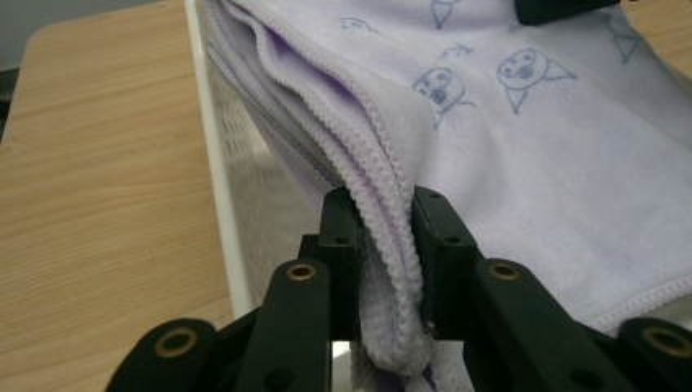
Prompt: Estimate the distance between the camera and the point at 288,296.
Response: 6.5 cm

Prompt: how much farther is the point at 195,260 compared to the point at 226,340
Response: 14.6 cm

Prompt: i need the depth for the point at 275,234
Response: 21.2 cm

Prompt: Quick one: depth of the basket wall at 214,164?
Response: 14.2 cm

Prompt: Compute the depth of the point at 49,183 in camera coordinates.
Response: 24.7 cm

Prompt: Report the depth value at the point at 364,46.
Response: 15.0 cm

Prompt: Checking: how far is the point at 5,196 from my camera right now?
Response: 24.2 cm

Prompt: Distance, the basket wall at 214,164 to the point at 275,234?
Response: 7.9 cm

